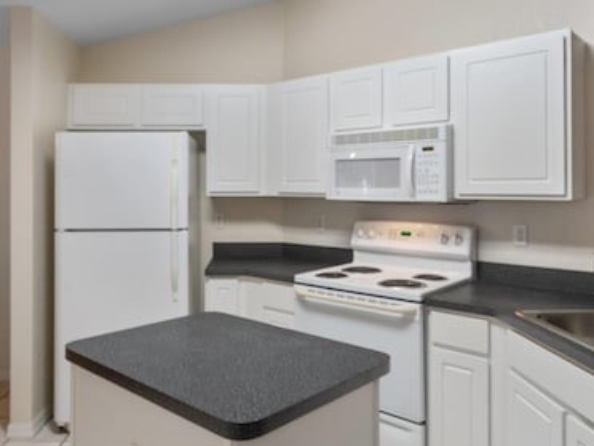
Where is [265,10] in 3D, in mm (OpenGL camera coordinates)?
(-237, 1609, -3765)

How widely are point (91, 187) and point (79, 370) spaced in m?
1.83

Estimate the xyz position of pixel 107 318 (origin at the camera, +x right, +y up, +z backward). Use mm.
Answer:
(-1124, -566, -3004)

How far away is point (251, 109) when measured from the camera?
135 inches

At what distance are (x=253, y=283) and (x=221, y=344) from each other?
175 centimetres

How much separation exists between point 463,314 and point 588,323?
1.55 ft

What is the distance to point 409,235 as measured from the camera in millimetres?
2993

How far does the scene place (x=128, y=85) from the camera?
3.47 m

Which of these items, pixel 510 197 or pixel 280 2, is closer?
pixel 510 197

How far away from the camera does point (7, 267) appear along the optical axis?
3.89 metres

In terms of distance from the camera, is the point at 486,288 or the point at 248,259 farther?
the point at 248,259

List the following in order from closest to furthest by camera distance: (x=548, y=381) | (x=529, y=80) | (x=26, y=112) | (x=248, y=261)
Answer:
(x=548, y=381)
(x=529, y=80)
(x=26, y=112)
(x=248, y=261)

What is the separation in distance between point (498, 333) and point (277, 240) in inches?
78.2

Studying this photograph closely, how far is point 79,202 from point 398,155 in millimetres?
1861

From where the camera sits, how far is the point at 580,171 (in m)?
2.30

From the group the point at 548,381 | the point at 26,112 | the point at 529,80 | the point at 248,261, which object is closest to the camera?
the point at 548,381

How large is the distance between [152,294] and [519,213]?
211 cm

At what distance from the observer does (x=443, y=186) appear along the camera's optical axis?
2532 mm

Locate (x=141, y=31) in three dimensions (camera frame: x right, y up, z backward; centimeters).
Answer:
(-117, 144, -374)

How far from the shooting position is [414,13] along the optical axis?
119 inches

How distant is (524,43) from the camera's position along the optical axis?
2278 mm

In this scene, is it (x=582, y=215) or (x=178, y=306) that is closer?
(x=582, y=215)

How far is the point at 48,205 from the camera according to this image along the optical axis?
126 inches
